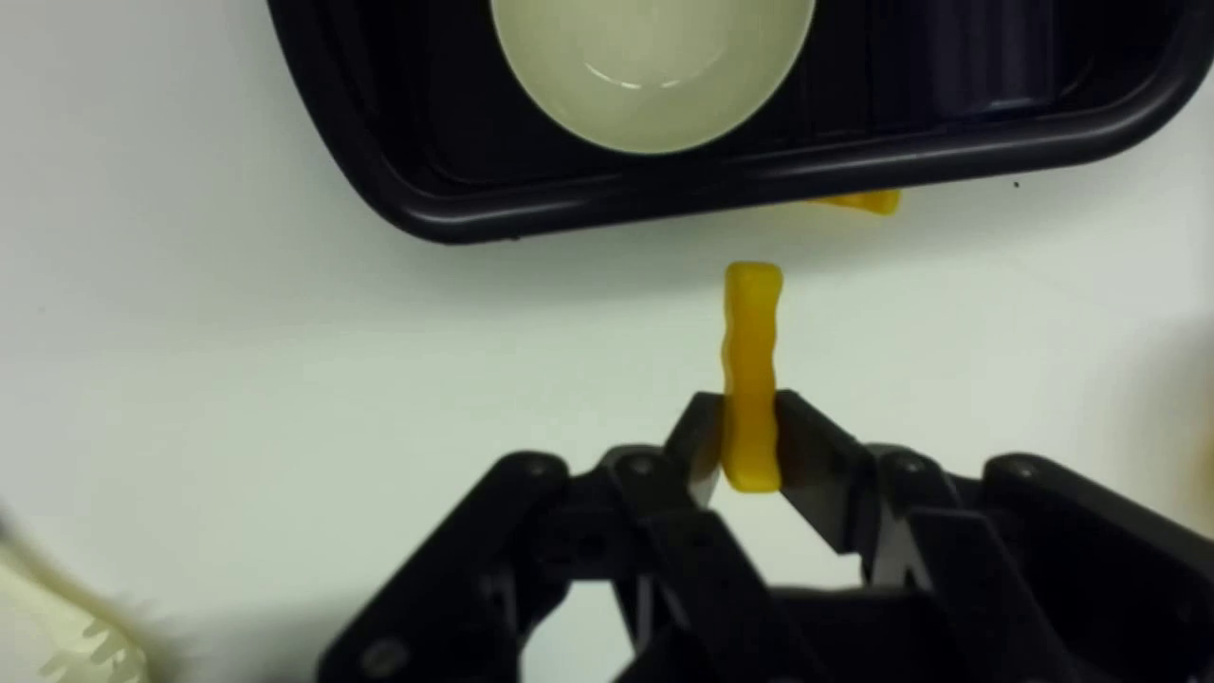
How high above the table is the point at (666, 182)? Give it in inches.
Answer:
1.1 inches
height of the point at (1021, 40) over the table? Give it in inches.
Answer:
1.2 inches
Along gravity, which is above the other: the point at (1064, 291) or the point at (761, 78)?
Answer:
The point at (761, 78)
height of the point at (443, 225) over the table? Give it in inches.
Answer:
1.1 inches
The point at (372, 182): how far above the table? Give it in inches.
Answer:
1.1 inches
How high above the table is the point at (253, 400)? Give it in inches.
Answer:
0.0 inches
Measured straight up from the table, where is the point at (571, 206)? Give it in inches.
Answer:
1.1 inches
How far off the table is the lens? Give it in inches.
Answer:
9.0 inches
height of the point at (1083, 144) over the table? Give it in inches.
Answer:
1.1 inches
